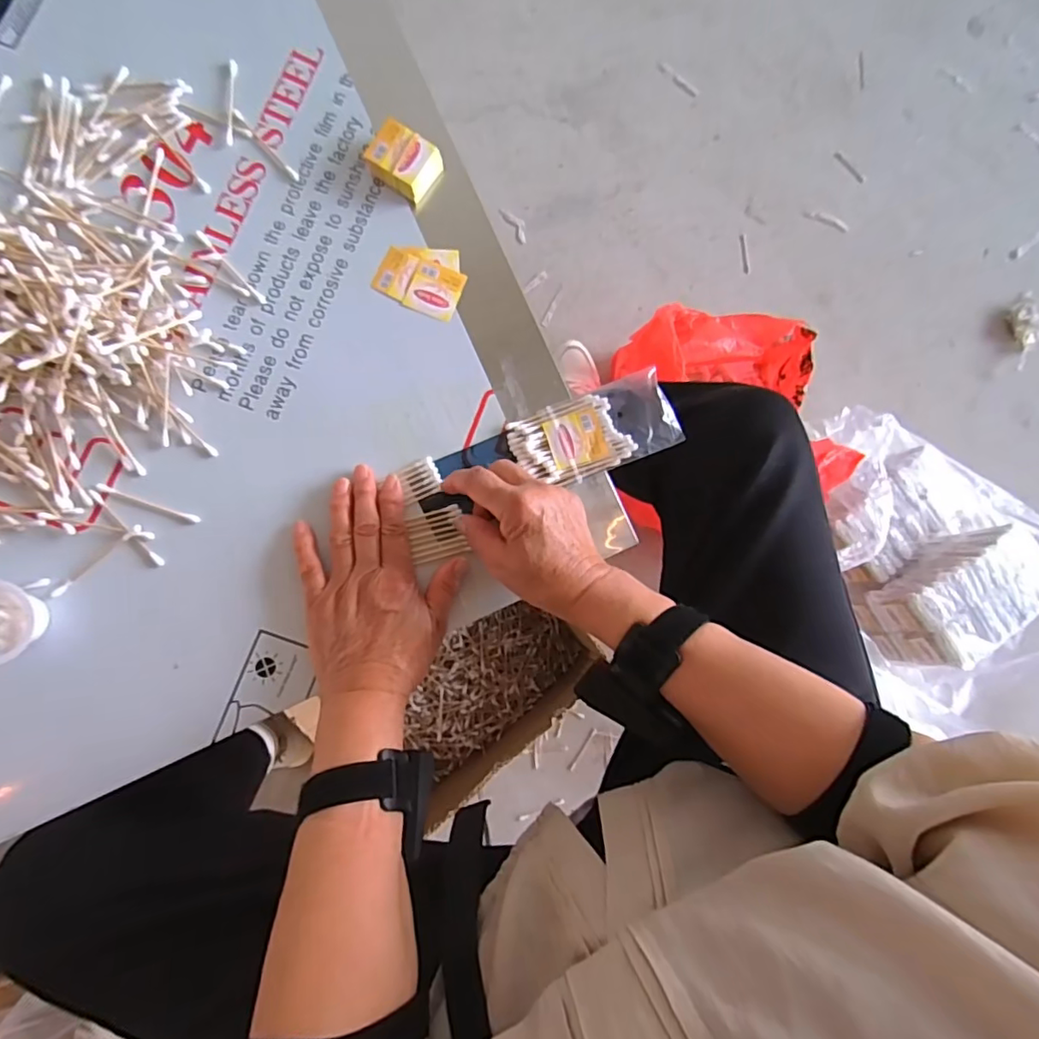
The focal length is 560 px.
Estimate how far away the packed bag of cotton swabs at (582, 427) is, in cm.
44.7
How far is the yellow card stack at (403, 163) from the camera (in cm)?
44.7
